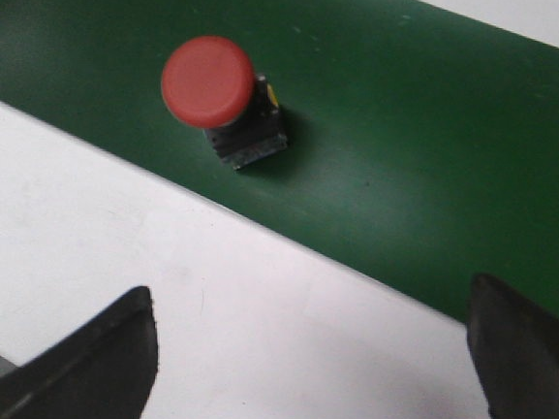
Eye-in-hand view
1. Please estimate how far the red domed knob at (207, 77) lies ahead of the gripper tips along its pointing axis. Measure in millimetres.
99 millimetres.
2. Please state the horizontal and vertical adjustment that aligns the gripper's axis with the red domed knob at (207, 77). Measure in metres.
0.044 metres left, 0.044 metres up.
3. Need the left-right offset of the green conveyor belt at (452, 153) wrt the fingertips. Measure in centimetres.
7.1 centimetres right.
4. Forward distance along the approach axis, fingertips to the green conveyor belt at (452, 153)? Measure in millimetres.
139 millimetres.
